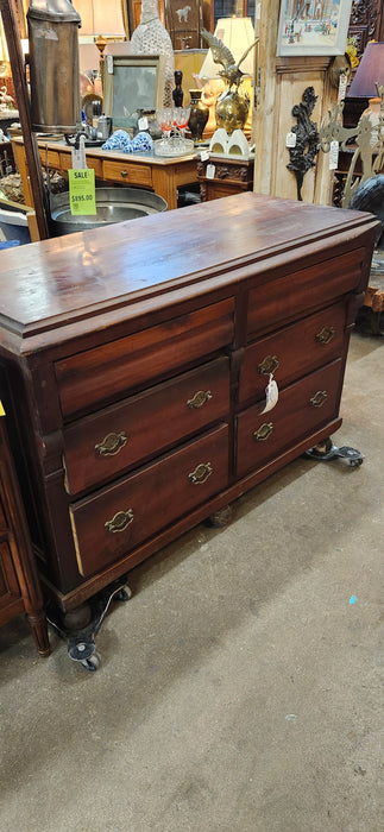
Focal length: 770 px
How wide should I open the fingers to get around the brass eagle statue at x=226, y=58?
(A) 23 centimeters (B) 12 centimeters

A

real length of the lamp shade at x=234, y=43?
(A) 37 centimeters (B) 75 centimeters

A

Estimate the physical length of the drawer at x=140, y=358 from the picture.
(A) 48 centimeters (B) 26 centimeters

A

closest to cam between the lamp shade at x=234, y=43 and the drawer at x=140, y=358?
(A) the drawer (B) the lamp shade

A

